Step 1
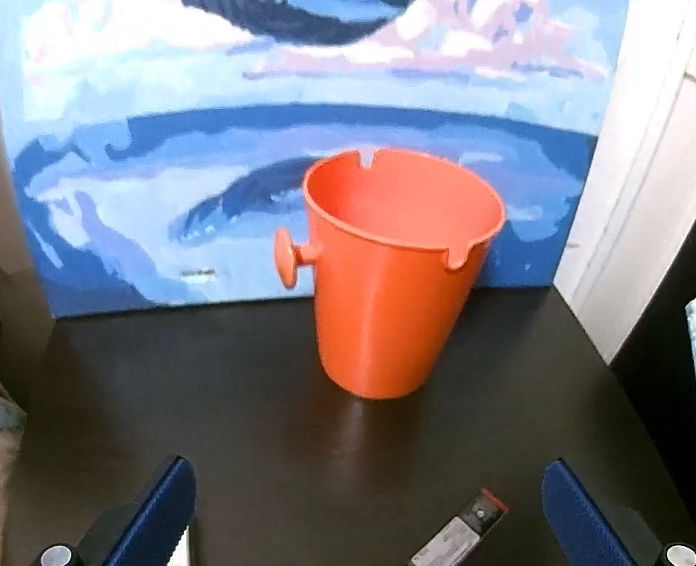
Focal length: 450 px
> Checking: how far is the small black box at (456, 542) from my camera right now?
Approximately 21.7 cm
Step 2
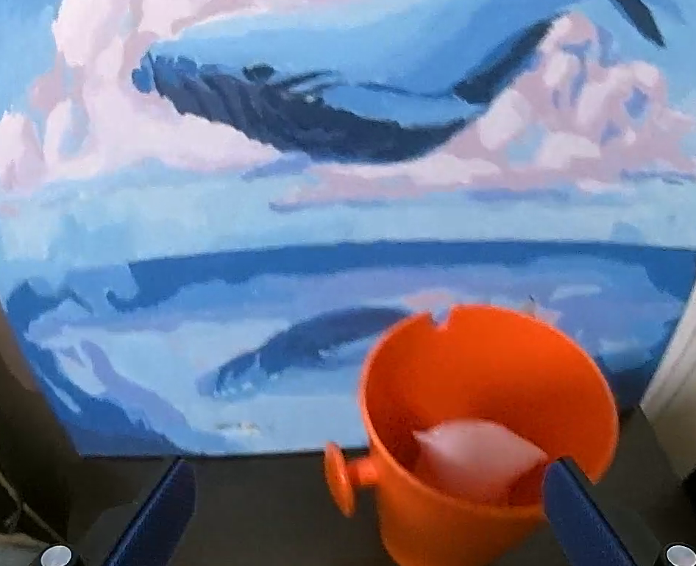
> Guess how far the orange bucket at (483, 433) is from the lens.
Approximately 23.7 cm
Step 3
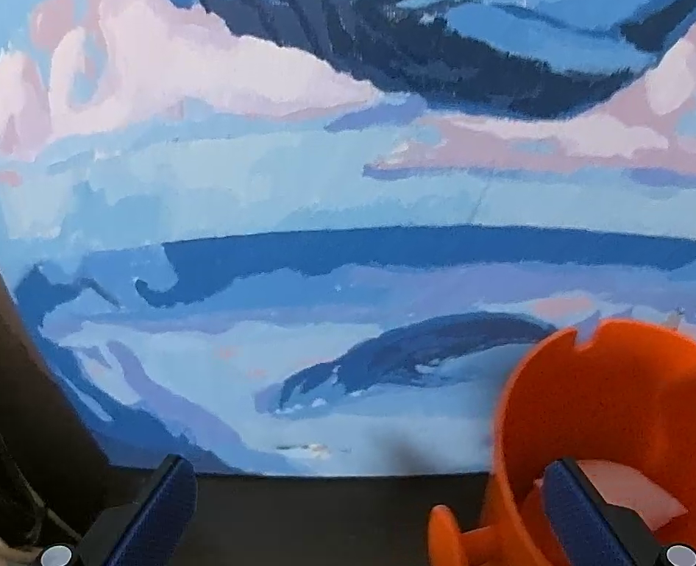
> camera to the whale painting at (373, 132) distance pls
Approximately 14.8 cm
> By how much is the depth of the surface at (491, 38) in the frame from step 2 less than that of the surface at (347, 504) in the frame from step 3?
6.3 cm
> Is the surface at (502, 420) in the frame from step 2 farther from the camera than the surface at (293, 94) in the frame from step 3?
Yes
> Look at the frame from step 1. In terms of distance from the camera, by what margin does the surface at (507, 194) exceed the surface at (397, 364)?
Approximately 7.9 cm
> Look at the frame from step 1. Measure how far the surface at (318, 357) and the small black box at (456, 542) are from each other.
Approximately 17.5 cm
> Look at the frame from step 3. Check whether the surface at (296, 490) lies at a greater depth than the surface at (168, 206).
Yes
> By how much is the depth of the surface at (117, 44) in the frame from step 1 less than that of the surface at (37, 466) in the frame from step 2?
8.8 cm
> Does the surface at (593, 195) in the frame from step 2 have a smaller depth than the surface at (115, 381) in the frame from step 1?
Yes
